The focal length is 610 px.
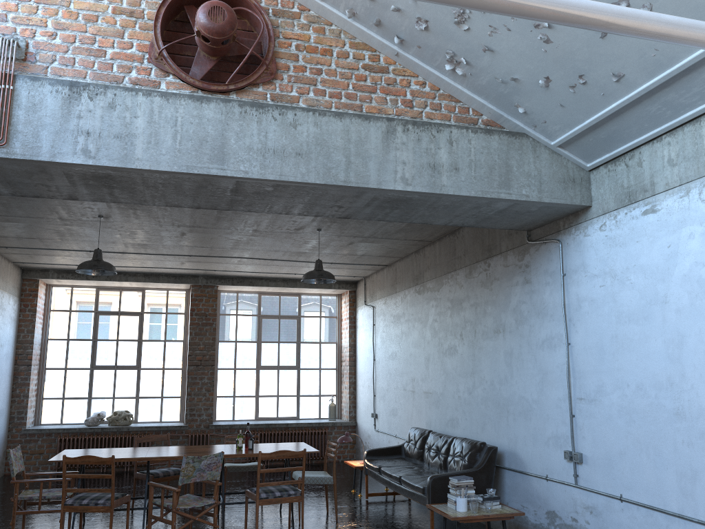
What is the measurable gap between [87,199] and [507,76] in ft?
12.8

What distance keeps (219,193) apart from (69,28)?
5.77 ft

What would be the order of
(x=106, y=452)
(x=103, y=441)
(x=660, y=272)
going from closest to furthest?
(x=660, y=272) → (x=106, y=452) → (x=103, y=441)

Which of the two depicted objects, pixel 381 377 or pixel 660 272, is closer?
pixel 660 272

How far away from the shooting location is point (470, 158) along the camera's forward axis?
5580mm

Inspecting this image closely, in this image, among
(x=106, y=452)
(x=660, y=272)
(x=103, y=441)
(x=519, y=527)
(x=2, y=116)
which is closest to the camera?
(x=2, y=116)

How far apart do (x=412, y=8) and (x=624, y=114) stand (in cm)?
194

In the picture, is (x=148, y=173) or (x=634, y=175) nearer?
(x=148, y=173)

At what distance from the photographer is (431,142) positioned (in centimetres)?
550

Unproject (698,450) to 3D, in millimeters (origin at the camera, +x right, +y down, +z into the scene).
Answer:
(2565, 1381, 4527)

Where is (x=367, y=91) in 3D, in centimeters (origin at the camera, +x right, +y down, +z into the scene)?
(14, -157, 553)

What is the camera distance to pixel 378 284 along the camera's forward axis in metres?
12.2

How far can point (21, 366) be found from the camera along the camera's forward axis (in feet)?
38.6

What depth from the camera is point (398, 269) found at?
11.1 m

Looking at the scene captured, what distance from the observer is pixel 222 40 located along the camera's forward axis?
498cm

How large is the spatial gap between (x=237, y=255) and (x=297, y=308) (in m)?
3.71

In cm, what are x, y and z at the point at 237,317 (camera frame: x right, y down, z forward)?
(-259, 119, 1379)

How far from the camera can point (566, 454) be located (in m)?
5.98

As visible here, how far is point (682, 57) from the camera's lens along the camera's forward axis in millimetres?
4251

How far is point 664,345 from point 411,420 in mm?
5798

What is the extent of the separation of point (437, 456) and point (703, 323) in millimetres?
4393

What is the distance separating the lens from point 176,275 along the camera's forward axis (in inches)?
501

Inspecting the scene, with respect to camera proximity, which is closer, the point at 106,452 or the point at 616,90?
the point at 616,90
